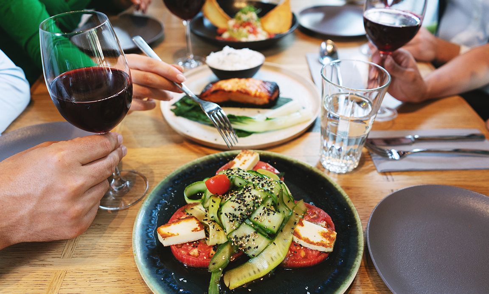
**Question:** If you measured straight from the table knife near (420, 138) to the water glass near (348, 109) with a ruler, what would you get, in cm? Just the number.
**Answer:** 13.0

**Question:** If you measured straight from the wine glass near (90, 86) to the silver fork near (205, 105) with a ruler, what would you get, in cm? Just the number.
**Answer:** 20.1

**Question:** Estimate the water glass near (348, 109)'s real width, not how big it looks in the image. Give it in cm. Just the number.
**Answer:** 7.3

**Question:** Determine the physical width of the wine glass near (90, 86). Give it in cm. Just the number.
**Answer:** 8.7

**Question:** Where along the depth axis is the silver fork near (205, 105), counting from the camera, in cm? Just the number.
**Answer:** 65.6

**Question:** Next: overall length of the water glass near (348, 109). Give it in cm. Just the number.
**Answer:** 15.0

